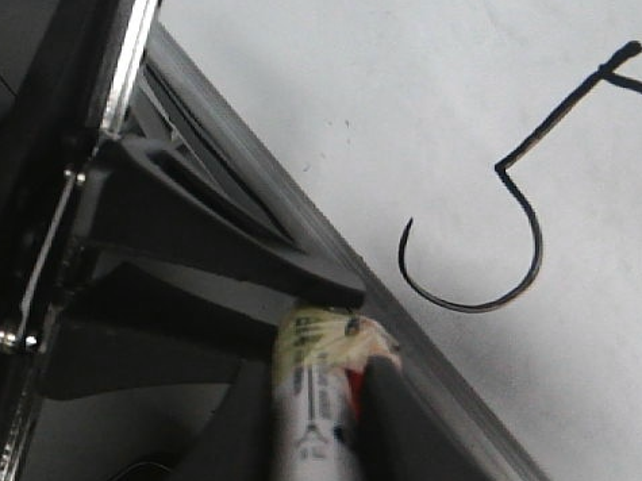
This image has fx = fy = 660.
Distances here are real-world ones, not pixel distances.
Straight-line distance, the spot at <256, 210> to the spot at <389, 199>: 0.077 metres.
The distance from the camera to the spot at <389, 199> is 0.279 metres.
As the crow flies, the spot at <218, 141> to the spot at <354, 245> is 0.096 metres.
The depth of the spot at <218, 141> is 0.337 metres.
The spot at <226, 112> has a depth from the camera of 0.334 metres.
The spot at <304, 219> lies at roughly 0.310 metres from the camera.
